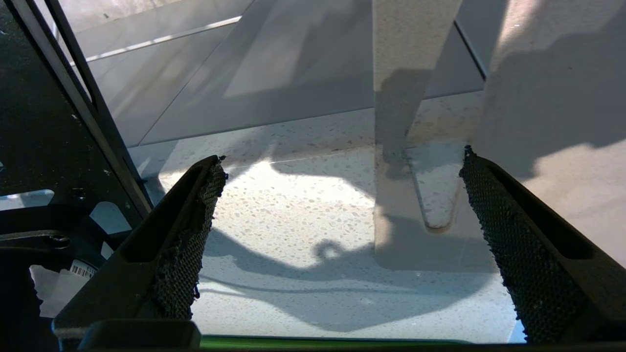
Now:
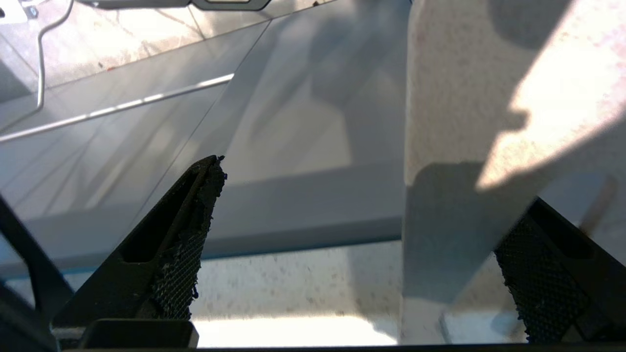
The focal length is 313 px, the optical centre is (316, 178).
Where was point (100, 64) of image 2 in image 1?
[105, 15]
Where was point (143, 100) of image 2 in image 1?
[152, 42]
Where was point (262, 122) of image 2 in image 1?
[267, 51]
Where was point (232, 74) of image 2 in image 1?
[239, 16]
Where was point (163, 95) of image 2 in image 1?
[172, 36]
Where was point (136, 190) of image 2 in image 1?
[153, 105]
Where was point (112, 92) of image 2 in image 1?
[121, 37]
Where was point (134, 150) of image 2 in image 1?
[147, 78]
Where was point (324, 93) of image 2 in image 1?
[325, 27]
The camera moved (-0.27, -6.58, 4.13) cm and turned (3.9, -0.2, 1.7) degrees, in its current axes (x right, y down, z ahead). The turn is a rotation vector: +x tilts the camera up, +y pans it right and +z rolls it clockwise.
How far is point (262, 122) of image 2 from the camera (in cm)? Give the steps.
Match in image 1: (267, 51)
Lens distortion: small
Without the rotation = (267, 51) rotated by (-3.9, 0.2, -1.7) degrees = (266, 77)
Parallax in y = 77 − 122 = -45 px
Pixels from centre = 77 − 178 = -101 px
Depth = (focal length × move down − pixels from centre × move ahead) / parallax = (313 × (-6.58) − (-101) × 4.13) / (-45) = (-2059.54 − (-417.13)) / (-45) = -1642.41 / (-45) = 36.5 cm
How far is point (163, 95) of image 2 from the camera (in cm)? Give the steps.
Match in image 1: (172, 36)
Lens distortion: small
Without the rotation = (172, 36) rotated by (-3.9, 0.2, -1.7) degrees = (174, 65)
Parallax in y = 65 − 95 = -30 px
Pixels from centre = 65 − 178 = -113 px
Depth = (focal length × move down − pixels from centre × move ahead) / parallax = (313 × (-6.58) − (-113) × 4.13) / (-30) = (-2059.54 − (-466.69)) / (-30) = -1592.85 / (-30) = 53.1 cm
